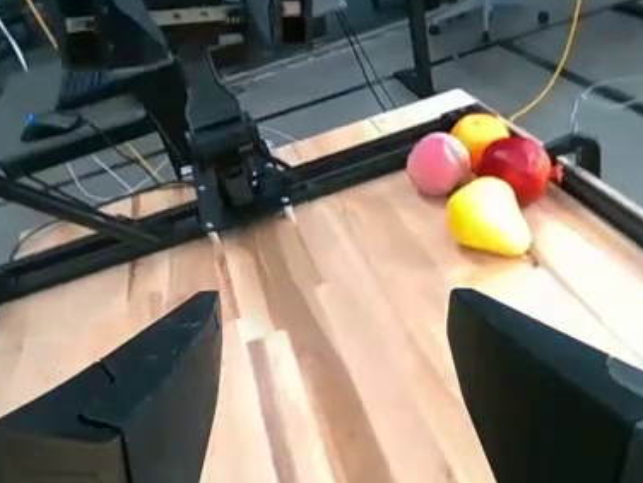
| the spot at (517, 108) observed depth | 2.631 m |
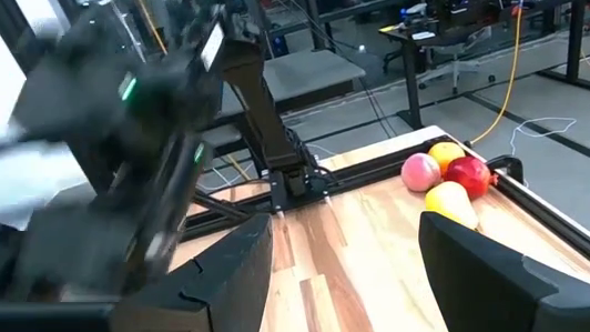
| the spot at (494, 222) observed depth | 0.594 m |
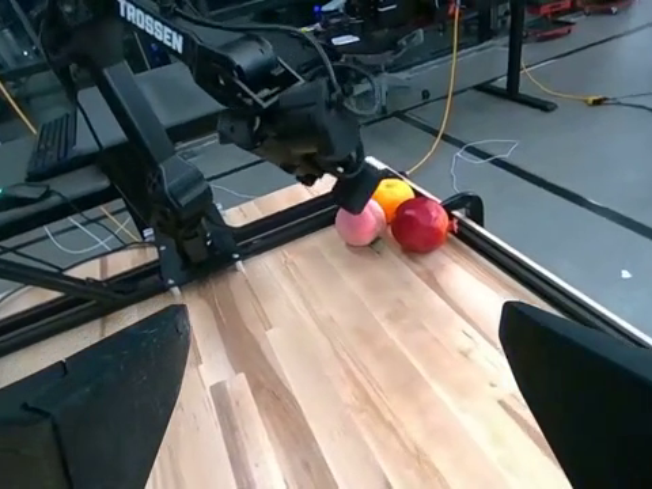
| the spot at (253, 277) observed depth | 0.683 m |
